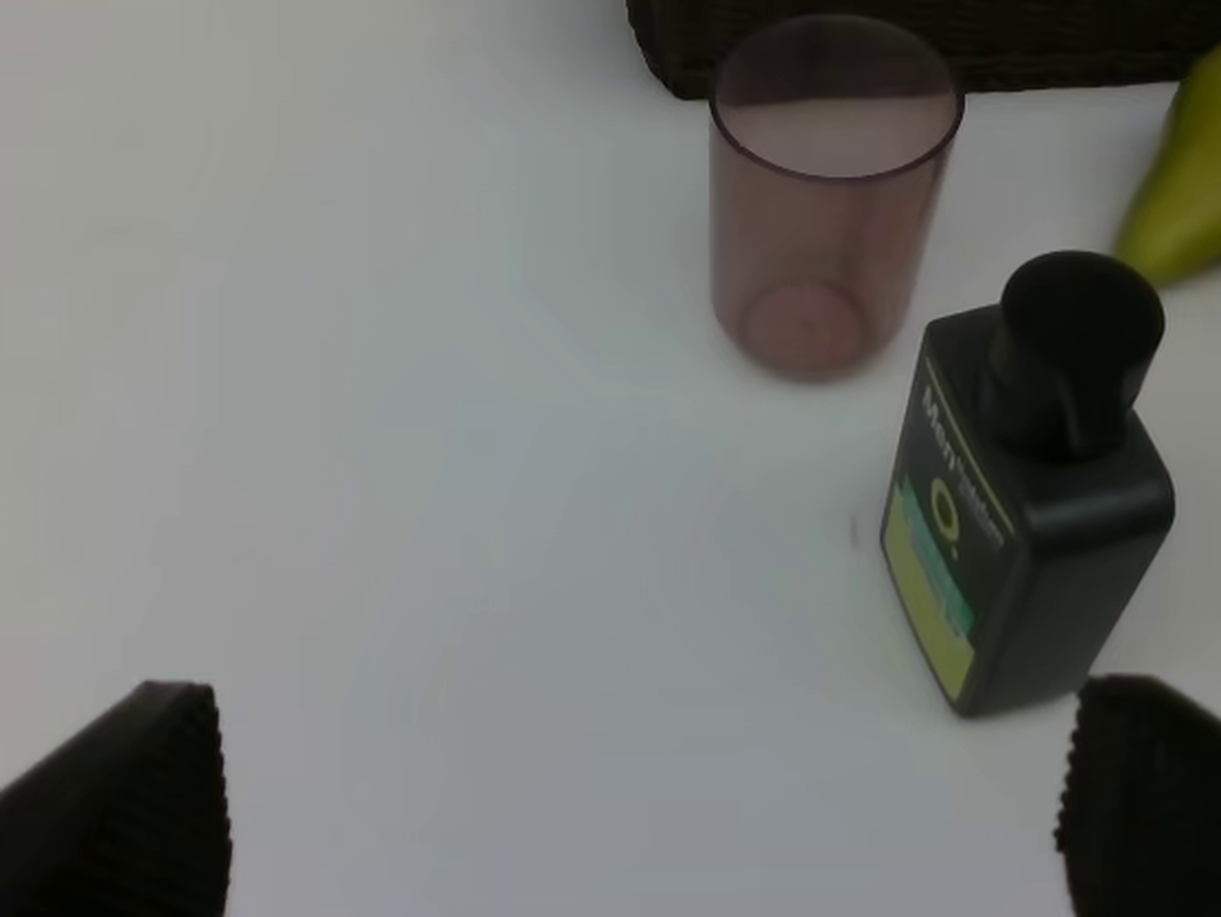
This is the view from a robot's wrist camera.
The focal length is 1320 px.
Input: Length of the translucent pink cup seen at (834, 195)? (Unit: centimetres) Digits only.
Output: 10.6
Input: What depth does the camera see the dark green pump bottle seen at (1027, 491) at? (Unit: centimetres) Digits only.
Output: 27.0
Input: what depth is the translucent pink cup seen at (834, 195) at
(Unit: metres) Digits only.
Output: 0.337
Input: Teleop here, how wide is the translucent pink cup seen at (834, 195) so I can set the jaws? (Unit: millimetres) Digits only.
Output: 62
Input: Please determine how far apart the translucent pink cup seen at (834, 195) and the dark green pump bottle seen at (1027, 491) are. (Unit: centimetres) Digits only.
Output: 10.1
